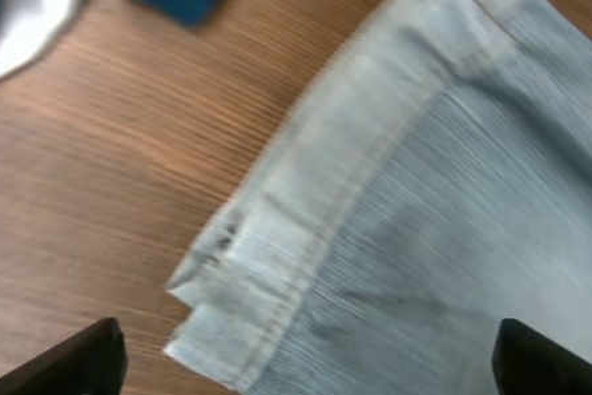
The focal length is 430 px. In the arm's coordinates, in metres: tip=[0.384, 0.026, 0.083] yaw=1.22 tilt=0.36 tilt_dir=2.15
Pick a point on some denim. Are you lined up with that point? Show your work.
Denim: at (486, 185)
Spot straight below the gripper: (264, 228)
Gap right in the image ≈ 0.106 m
Gap up in the image ≈ 0.016 m
Image right, in the arm's axes = (cos(yaw), sin(yaw)) = (cos(1.22), sin(1.22)) = (0.344, 0.939)
Image up, in the arm's axes = (-sin(yaw), cos(yaw)) = (-0.939, 0.344)
Move = gap right * image right + gap up * image up = 0.106 * (0.344, 0.939) + 0.016 * (-0.939, 0.344) = (0.021, 0.105) m
New position = tip + move = (0.384, 0.026) + (0.021, 0.105) = (0.405, 0.131) m
Distance to move = sqrt(0.021^2 + 0.105^2) = 0.107 m
Lined up (within 0.02 m)? 0.107 >= 0.02, so no
